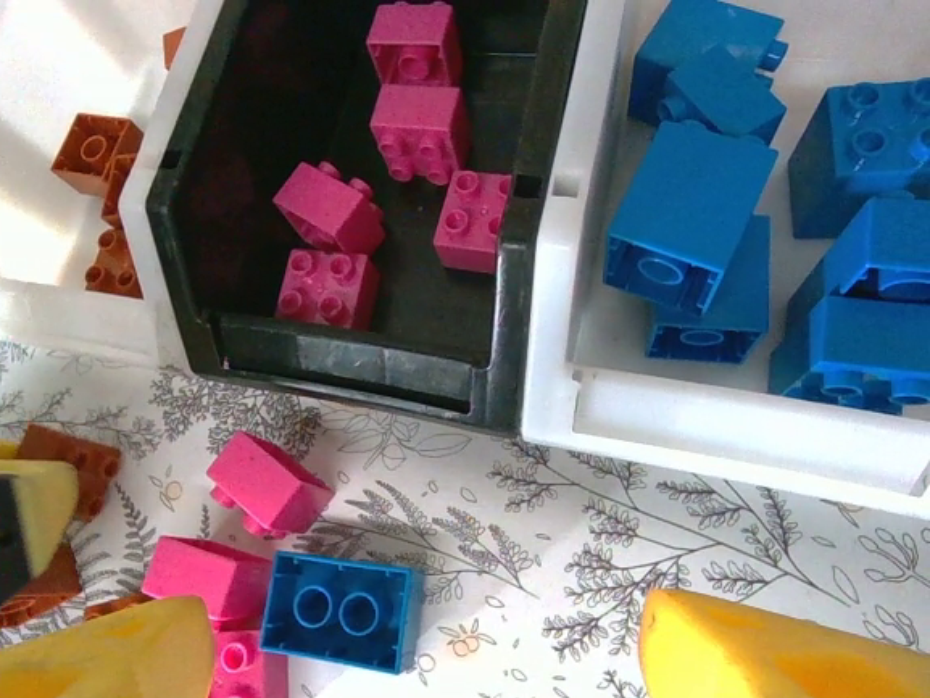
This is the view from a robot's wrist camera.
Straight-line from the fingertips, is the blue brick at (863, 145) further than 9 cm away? yes
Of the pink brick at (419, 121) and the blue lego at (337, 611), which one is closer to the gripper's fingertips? blue lego
